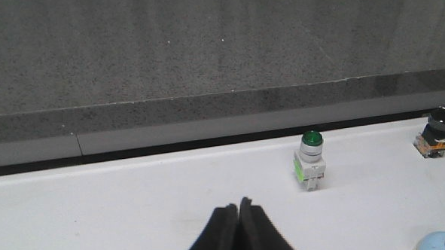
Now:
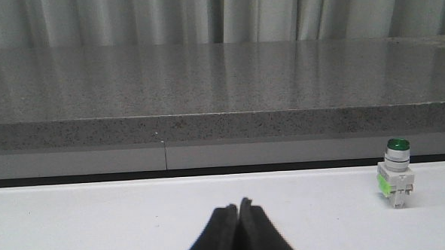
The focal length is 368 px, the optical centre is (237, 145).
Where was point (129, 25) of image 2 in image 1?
out of view
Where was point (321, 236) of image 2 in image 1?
hidden
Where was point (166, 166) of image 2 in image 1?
[81, 153]
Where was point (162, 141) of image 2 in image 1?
[71, 133]
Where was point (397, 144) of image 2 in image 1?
[311, 140]
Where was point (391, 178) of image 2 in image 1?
[304, 169]
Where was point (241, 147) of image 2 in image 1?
[161, 130]
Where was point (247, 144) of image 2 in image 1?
[167, 127]
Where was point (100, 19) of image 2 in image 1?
out of view
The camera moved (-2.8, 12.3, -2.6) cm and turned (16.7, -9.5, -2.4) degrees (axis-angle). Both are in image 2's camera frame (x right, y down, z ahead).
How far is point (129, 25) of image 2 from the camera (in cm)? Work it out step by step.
Same point in image 1: out of view, so can't triangulate
Depth ~ 111.3 cm
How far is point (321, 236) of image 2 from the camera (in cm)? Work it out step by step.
Same point in image 1: hidden, so can't triangulate
Depth ~ 40.5 cm
